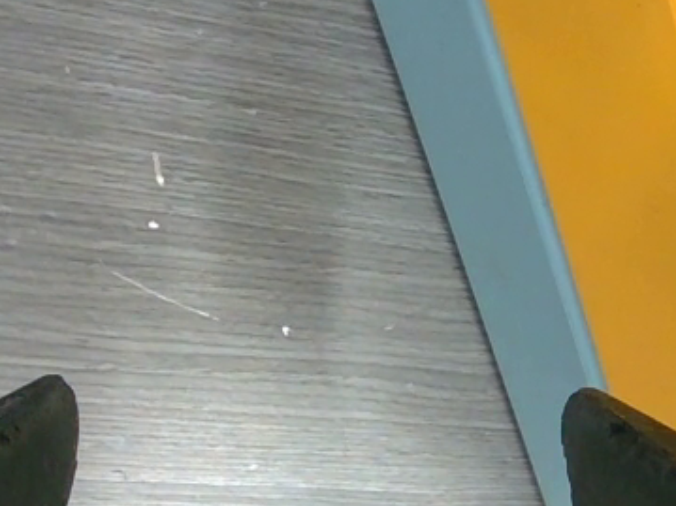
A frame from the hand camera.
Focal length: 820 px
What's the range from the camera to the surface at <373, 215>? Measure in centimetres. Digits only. 27.9
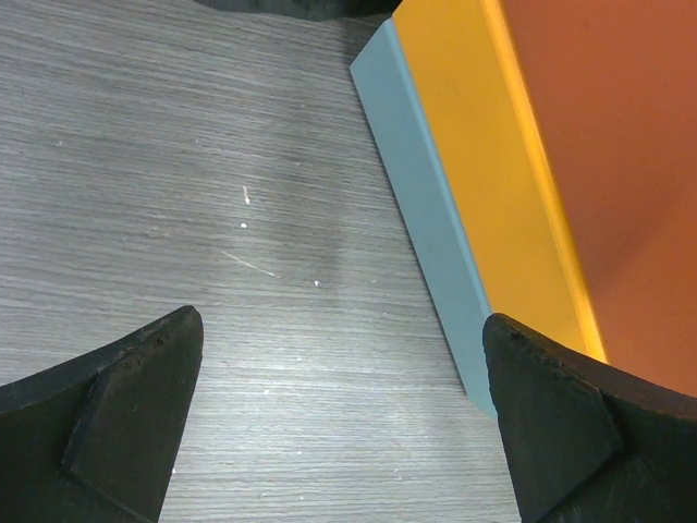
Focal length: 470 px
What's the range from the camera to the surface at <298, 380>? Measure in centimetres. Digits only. 29.1
